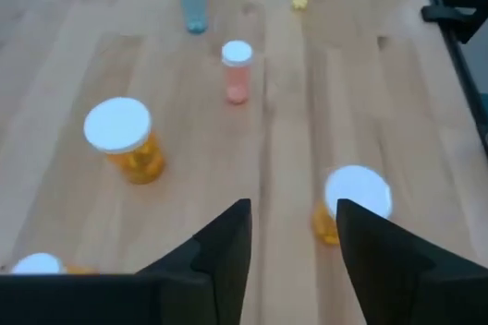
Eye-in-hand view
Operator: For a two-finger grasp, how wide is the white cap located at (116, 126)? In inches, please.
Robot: ~1.8 inches
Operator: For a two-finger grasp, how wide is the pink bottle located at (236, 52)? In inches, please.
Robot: ~0.8 inches
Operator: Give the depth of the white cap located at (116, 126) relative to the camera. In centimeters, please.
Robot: ~20.9 centimeters
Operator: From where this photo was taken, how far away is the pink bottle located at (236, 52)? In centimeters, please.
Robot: ~25.8 centimeters
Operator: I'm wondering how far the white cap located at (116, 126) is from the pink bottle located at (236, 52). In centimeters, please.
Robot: ~11.6 centimeters
